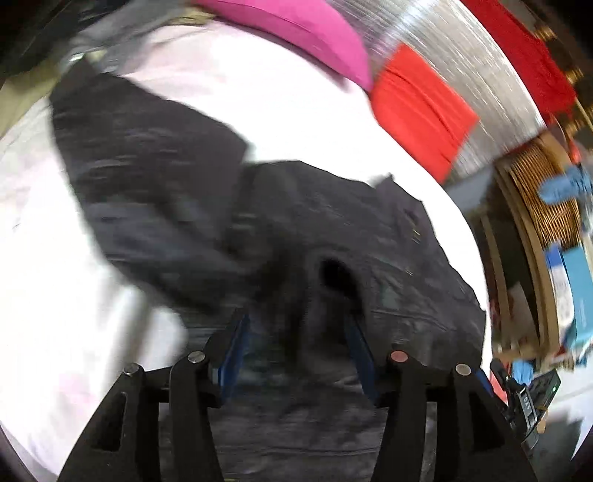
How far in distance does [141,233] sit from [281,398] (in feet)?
0.504

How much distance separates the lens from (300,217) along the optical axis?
19.9cm

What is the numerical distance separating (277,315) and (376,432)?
16.6 cm

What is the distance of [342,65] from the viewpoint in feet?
0.972

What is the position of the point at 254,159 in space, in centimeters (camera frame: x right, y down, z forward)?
(-4.8, -11.3, 24.9)

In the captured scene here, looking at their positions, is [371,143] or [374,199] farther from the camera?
[371,143]

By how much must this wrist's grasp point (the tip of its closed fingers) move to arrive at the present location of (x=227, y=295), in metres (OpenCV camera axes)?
(-0.047, -0.007, 0.019)

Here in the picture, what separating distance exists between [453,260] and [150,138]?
0.578 meters

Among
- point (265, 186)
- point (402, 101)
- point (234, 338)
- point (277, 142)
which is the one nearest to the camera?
point (234, 338)

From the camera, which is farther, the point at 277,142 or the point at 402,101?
the point at 402,101

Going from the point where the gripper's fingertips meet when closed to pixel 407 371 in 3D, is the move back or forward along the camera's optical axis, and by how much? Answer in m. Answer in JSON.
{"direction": "back", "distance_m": 0.066}

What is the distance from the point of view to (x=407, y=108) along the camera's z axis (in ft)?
1.731

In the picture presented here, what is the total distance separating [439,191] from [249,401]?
700 mm

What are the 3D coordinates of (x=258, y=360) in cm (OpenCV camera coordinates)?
(-2.6, 7.7, 15.0)

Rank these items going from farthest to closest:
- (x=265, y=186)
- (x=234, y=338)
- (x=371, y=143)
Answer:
(x=371, y=143) → (x=265, y=186) → (x=234, y=338)

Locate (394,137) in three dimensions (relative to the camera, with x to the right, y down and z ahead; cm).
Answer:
(28.8, -33.9, 55.0)

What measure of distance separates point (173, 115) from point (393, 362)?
0.264 meters

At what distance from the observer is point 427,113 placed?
0.536m

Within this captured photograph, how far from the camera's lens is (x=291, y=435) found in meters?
0.134

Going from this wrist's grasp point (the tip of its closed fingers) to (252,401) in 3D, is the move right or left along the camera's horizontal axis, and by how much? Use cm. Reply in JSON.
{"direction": "left", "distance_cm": 3.1}

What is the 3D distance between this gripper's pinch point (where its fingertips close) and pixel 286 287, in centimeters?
3.6

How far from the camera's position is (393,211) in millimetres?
308

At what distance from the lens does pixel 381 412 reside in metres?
0.176

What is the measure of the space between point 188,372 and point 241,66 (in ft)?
1.489

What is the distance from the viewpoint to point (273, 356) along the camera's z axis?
153 millimetres

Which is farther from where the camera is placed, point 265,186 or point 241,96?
point 241,96

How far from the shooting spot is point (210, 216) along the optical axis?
152mm
